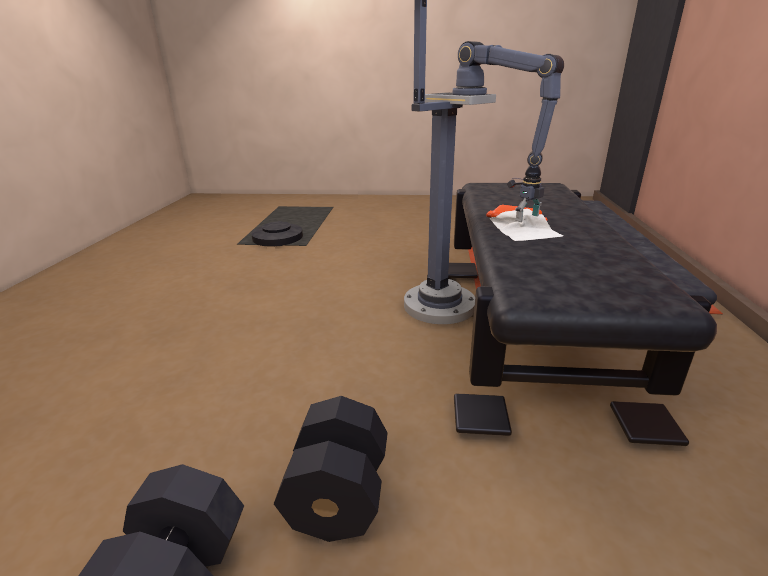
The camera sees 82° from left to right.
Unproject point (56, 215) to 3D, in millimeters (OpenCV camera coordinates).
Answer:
(-2107, -467, 2840)

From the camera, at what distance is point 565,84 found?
3686 millimetres

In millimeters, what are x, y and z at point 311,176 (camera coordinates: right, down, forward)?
(-697, -1072, 4243)

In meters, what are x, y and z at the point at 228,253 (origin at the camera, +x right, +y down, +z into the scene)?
(-1.039, -0.231, 2.949)

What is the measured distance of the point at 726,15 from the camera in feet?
7.652

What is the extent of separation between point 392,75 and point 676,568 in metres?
3.748

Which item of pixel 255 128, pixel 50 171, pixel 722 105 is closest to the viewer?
pixel 722 105

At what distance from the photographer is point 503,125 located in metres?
3.874

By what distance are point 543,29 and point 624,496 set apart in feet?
11.666

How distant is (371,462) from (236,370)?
811 mm

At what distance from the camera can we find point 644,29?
10.336ft

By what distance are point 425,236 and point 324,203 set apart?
49.11 inches

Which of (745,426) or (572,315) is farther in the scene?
(745,426)

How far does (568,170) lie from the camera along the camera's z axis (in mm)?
3988

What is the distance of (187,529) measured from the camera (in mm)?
1004

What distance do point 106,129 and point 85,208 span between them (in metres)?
0.642

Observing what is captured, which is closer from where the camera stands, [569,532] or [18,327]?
[569,532]

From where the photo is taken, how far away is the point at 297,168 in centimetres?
422.1

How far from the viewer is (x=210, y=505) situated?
98.8 cm

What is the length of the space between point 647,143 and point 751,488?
2.557 meters

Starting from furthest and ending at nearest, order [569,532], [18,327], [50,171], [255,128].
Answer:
1. [255,128]
2. [50,171]
3. [18,327]
4. [569,532]

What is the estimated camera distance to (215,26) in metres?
3.749

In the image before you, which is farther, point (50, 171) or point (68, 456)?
point (50, 171)
